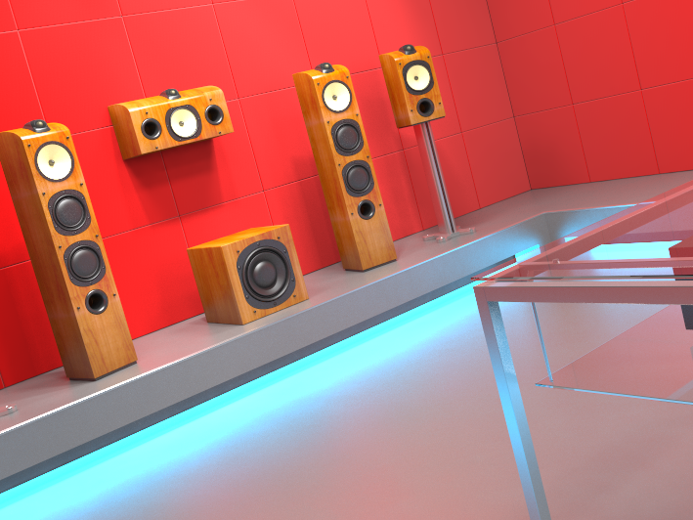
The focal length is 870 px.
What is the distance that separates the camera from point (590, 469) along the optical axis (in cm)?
217

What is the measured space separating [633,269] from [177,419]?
2.70 m

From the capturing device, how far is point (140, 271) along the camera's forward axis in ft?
13.7

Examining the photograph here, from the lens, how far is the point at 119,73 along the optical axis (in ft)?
13.6

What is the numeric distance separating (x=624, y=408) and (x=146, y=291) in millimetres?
2475

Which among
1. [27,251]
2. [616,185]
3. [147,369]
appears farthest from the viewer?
[616,185]

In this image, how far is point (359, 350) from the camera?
153 inches

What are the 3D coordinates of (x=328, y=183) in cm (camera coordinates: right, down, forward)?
(-9, -39, 437)

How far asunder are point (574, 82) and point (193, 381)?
122 inches

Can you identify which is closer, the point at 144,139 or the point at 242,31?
the point at 144,139

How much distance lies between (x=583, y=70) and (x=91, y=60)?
2.85 m

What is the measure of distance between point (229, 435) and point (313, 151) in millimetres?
1729

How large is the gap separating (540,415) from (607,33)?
3.10 meters

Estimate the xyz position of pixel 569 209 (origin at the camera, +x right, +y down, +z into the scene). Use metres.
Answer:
(1.18, -0.27, 4.54)

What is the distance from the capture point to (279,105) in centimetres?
465

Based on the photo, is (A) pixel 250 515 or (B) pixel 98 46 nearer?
(A) pixel 250 515

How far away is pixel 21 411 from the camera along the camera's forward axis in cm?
330

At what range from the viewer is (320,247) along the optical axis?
4782 millimetres

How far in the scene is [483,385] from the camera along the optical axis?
2984 mm

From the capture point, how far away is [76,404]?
3207 mm

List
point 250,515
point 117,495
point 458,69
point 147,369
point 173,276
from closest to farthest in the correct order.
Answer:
point 250,515 < point 117,495 < point 147,369 < point 173,276 < point 458,69

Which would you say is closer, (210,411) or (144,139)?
(210,411)

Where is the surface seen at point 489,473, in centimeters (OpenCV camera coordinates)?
(38, 56, 230)
